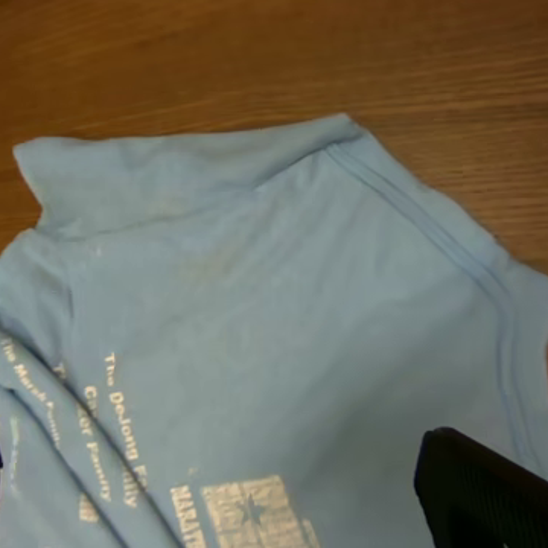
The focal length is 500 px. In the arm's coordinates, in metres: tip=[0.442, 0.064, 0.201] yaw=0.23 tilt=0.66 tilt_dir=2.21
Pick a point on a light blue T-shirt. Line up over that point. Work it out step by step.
Light blue T-shirt: at (253, 311)
Going straight down, the gripper lands at: (311, 389)
Error right in the picture: about -0.033 m
Error up in the picture: about 0.046 m
Picture right, in the arm's axes = (cos(yaw), sin(yaw)) = (cos(0.23), sin(0.23)) = (0.974, 0.228)
Picture up, in the arm's axes = (-sin(yaw), cos(yaw)) = (-0.228, 0.974)
Move = error right * picture right + error up * picture up = -0.033 * (0.974, 0.228) + 0.046 * (-0.228, 0.974) = (-0.043, 0.037) m
Target = tip + move = (0.442, 0.064) + (-0.043, 0.037) = (0.399, 0.101) m
Distance to move = sqrt((-0.043)^2 + 0.037^2) = 0.057 m
Lined up before moving (within 0.02 m)? 0.057 >= 0.02, so no
